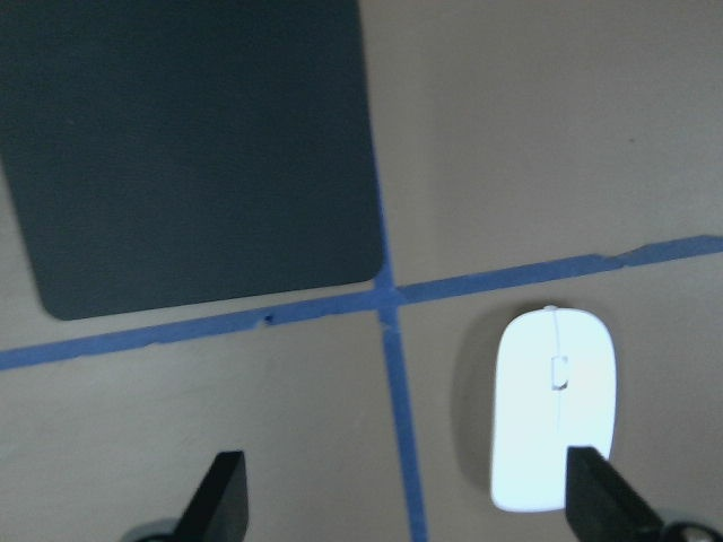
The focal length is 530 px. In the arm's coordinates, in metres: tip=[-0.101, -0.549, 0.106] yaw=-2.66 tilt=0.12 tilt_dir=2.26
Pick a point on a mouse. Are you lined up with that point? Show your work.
Mouse: pixel (556, 377)
Going straight down, the gripper lands at: (382, 340)
Gap right in the image ~ 0.081 m
Gap up in the image ~ -0.014 m
Image right, in the arm's axes = (cos(yaw), sin(yaw)) = (cos(-2.66), sin(-2.66)) = (-0.886, -0.463)
Image up, in the arm's axes = (-sin(yaw), cos(yaw)) = (0.463, -0.886)
Move = gap right * image right + gap up * image up = 0.081 * (-0.886, -0.463) + (-0.014) * (0.463, -0.886) = (-0.078, -0.025) m
Target = tip + move = (-0.101, -0.549) + (-0.078, -0.025) = (-0.179, -0.574) m
Distance to move = sqrt((-0.078)**2 + (-0.025)**2) = 0.082 m
Lined up (within 0.02 m)? 0.082 >= 0.02, so no
